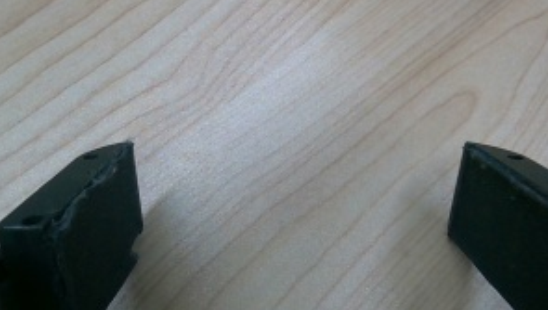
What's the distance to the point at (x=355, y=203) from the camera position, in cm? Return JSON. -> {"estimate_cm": 10.4}
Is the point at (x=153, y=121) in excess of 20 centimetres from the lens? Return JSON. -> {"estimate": false}
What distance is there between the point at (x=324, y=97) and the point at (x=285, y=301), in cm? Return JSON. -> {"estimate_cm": 5.9}
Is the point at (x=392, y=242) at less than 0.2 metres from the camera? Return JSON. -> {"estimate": true}
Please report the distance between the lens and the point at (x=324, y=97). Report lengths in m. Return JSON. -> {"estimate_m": 0.119}
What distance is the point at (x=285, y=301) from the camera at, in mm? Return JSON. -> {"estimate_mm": 92}
